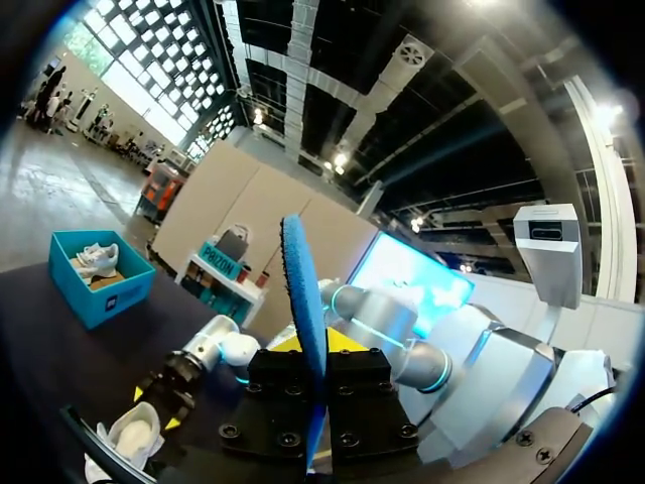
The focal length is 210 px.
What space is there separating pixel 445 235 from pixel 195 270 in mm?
7260

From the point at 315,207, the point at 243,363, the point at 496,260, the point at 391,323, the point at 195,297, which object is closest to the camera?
the point at 391,323

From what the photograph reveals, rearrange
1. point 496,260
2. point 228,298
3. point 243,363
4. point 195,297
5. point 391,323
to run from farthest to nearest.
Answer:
point 496,260 > point 228,298 > point 195,297 > point 243,363 > point 391,323

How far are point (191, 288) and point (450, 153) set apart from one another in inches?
196.53

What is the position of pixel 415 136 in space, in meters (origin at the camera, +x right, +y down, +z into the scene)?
(2.092, -2.437, 3.921)

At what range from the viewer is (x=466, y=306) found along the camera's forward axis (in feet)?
1.55

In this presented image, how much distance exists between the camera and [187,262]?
1.63m

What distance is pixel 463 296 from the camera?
1.52 meters

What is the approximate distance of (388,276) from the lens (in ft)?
6.21

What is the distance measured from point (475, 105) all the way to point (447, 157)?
1576 mm

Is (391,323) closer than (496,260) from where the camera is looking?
Yes

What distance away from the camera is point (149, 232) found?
9.597 ft

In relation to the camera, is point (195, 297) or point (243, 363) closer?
point (243, 363)

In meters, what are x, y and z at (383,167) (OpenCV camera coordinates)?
(1.794, -2.271, 5.646)

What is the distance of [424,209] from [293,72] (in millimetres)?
5402

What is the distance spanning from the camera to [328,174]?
7.36 m

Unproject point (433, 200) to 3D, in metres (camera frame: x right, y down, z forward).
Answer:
(3.271, -1.358, 5.464)

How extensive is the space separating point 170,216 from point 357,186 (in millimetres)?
6256

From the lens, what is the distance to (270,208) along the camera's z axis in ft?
7.62

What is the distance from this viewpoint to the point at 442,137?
11.278ft

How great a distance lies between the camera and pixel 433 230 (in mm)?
6548

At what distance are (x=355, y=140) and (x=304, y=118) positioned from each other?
1.74 metres

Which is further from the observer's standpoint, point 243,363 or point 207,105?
point 207,105
